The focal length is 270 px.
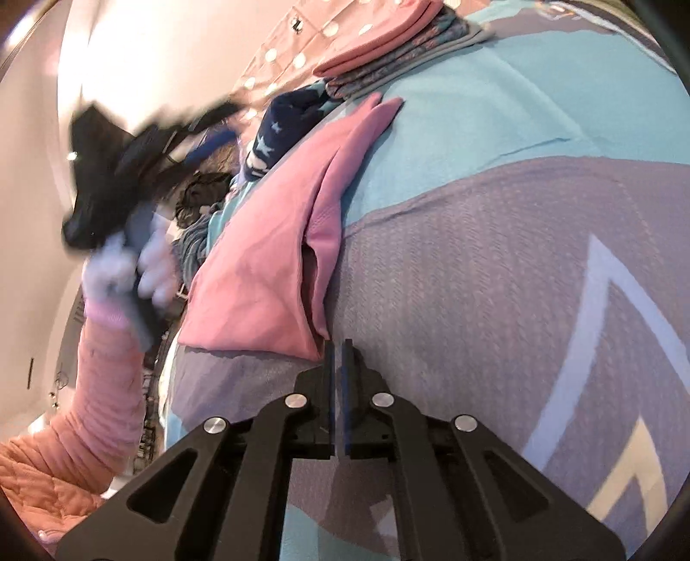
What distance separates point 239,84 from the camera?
1011 mm

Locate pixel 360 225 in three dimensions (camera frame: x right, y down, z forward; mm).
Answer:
(11, -34, 158)

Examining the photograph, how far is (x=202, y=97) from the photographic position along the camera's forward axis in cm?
114.4

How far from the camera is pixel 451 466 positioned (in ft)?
0.184

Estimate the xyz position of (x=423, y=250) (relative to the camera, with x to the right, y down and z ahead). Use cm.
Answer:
(3.6, -1.4, 11.5)

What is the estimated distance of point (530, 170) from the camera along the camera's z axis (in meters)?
0.089

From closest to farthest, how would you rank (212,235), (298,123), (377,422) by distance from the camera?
(377,422) → (298,123) → (212,235)

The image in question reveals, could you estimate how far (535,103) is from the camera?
0.329 ft

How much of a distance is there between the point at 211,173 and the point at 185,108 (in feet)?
1.882

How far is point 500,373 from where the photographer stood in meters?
0.069

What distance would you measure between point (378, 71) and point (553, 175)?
0.268 metres

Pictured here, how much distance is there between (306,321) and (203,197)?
4.670 feet

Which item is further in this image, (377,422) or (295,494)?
(295,494)

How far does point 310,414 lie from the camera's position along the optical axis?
75 millimetres

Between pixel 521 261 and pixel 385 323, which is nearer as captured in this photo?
pixel 521 261

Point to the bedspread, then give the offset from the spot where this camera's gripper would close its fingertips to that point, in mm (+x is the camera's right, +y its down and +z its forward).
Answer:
(495,268), offset (55, -41, -43)

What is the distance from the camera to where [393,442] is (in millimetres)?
64

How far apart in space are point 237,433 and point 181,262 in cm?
129.1

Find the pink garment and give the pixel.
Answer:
(276, 241)
